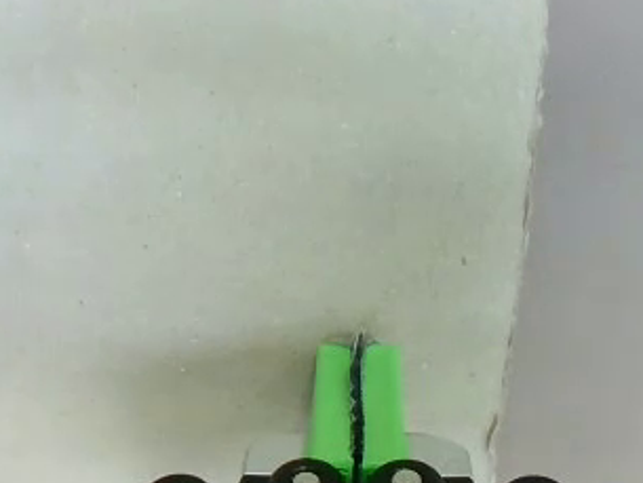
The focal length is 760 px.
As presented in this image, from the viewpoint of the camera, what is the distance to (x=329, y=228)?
139 millimetres

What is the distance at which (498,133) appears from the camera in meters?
0.132

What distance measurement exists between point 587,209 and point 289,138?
0.151 metres

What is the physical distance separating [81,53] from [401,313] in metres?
0.077

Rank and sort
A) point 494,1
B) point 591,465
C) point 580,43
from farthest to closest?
point 591,465, point 580,43, point 494,1

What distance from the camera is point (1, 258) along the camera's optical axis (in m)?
0.144

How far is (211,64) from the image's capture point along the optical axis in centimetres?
13.0

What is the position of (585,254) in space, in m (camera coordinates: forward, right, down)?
(0.256, 0.092, 0.005)

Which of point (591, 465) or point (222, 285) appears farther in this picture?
point (591, 465)

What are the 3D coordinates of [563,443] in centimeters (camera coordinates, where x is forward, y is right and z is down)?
(28.3, 9.4, 8.0)

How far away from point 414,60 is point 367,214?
0.095 feet

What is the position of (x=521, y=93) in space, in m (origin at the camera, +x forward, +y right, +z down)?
(0.130, 0.035, -0.026)

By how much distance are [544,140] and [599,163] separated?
0.85 inches

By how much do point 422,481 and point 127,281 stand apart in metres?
0.071

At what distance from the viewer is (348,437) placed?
122mm

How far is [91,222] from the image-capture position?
140mm

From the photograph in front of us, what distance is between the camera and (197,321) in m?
0.147

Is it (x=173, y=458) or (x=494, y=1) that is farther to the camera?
(x=173, y=458)

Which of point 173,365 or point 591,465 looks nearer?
point 173,365

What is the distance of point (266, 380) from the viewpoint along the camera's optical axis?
0.151 meters

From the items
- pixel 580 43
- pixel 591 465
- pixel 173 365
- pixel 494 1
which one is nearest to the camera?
pixel 494 1

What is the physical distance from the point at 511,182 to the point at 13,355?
10.6cm

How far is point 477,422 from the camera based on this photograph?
5.98 inches
